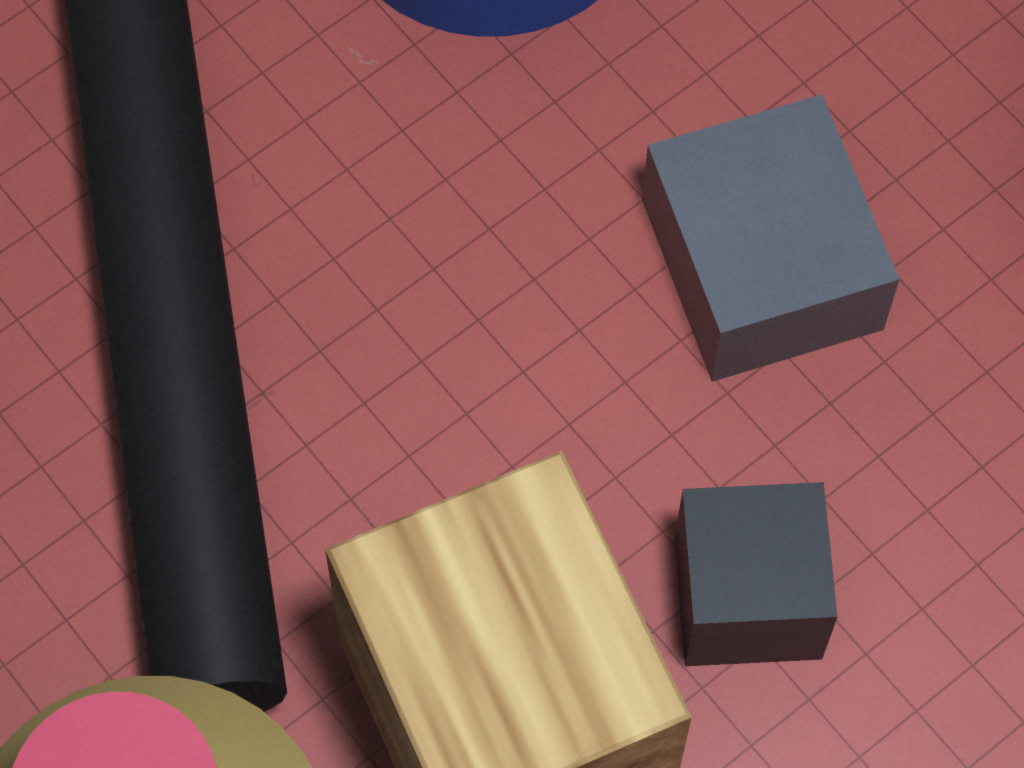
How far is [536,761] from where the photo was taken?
18.80 inches

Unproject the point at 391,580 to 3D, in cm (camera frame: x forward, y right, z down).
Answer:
(49.0, -2.1, 3.4)

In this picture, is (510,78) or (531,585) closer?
(531,585)

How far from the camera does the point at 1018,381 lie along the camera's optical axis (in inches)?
22.28

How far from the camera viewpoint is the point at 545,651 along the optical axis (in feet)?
1.59

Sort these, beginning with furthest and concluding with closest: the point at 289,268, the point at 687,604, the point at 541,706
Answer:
the point at 289,268, the point at 687,604, the point at 541,706

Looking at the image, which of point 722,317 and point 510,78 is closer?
point 722,317

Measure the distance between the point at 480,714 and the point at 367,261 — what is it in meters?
0.13

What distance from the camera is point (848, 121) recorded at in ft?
1.93

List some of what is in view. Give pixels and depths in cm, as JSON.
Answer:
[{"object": "block", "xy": [754, 574], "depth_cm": 52.2}]

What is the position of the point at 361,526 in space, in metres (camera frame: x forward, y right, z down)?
(0.553, -0.029, 0.028)

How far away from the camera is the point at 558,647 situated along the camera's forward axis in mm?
485

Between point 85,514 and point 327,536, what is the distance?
4.8 cm

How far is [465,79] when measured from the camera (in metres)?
0.59

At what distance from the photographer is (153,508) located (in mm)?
529

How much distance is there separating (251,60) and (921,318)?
0.15 m

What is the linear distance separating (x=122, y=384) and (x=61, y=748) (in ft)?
0.49

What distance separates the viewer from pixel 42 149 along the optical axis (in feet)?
1.92
